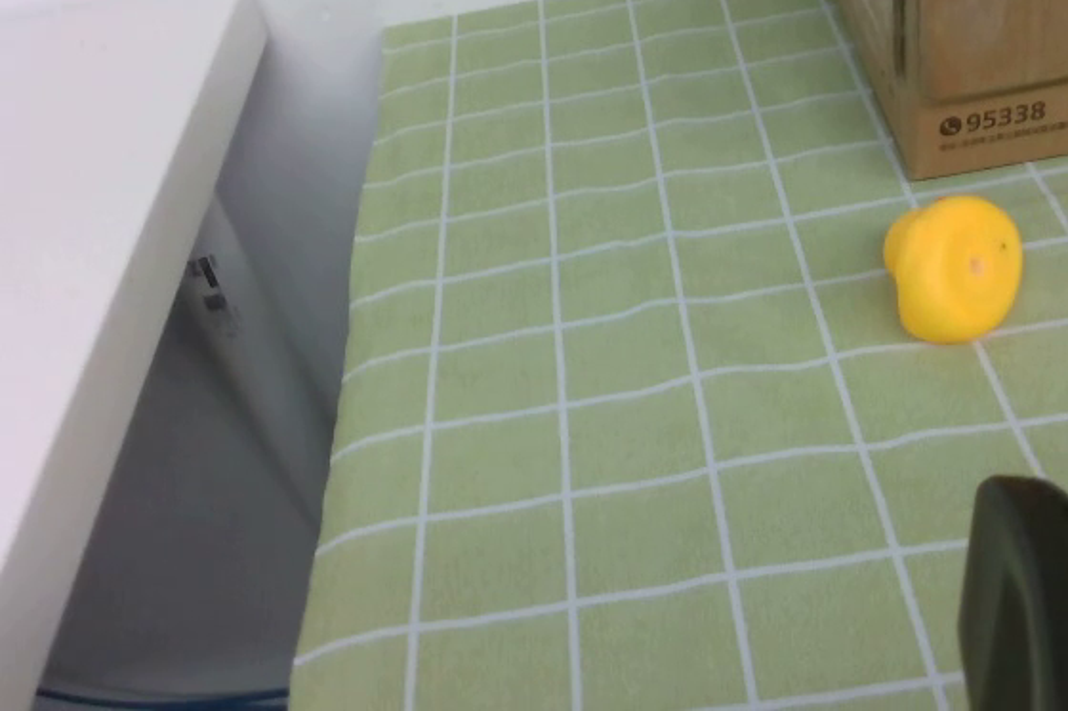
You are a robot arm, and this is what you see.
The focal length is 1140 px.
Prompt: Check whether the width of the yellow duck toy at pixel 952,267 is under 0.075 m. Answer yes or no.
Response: Yes.

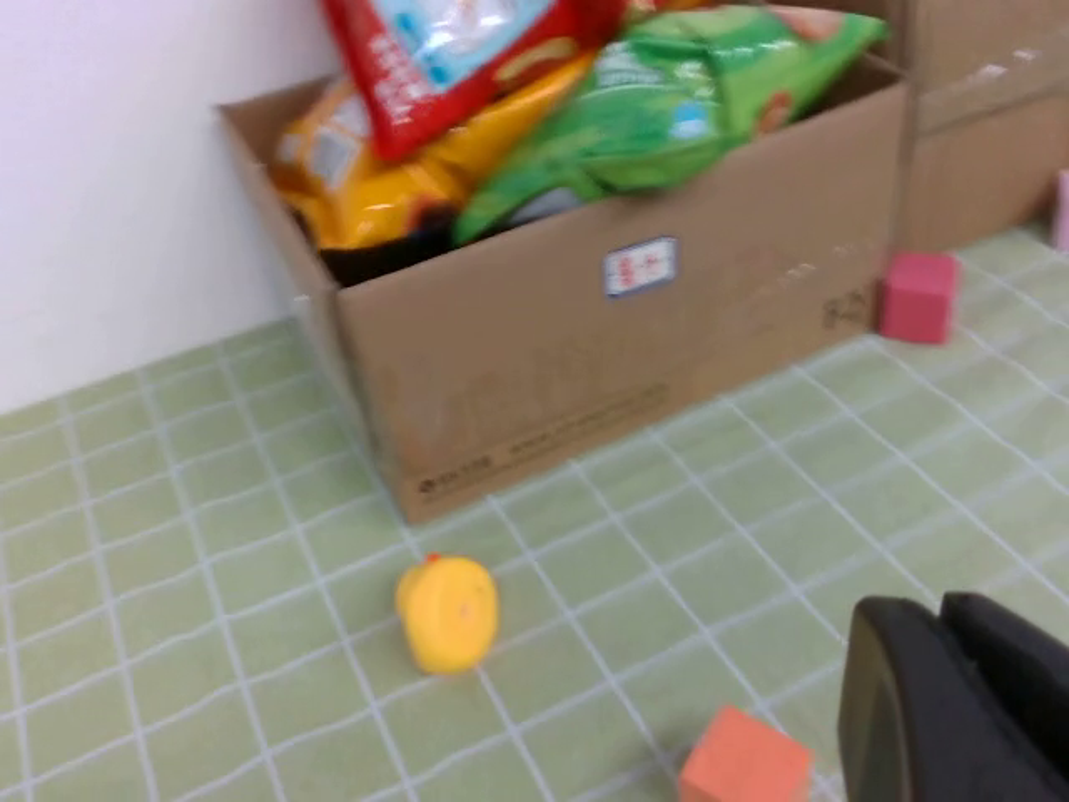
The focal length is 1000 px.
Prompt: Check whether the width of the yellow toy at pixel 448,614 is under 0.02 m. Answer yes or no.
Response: No.

